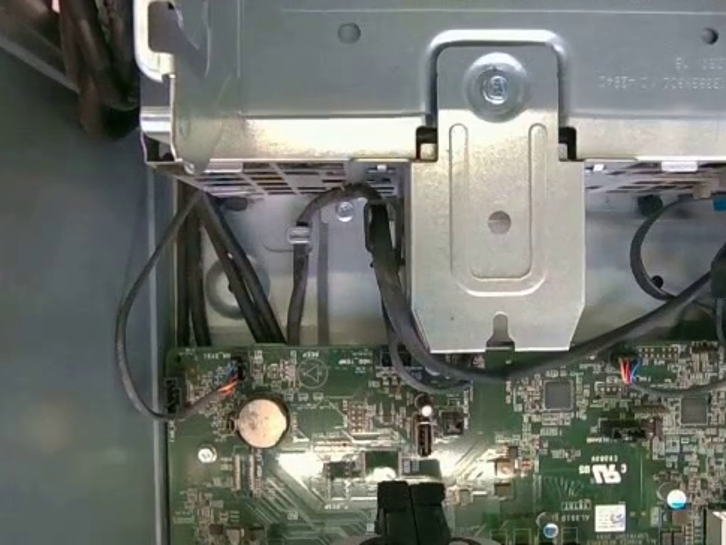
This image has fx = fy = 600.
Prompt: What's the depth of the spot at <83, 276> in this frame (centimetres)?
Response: Approximately 18.1 cm.

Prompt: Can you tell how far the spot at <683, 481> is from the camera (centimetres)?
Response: Depth: 24.7 cm.

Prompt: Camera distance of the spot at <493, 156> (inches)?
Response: I'd estimate 6.4 in.

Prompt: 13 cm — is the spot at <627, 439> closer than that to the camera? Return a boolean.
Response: false

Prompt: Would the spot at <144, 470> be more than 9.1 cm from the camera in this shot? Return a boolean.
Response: true

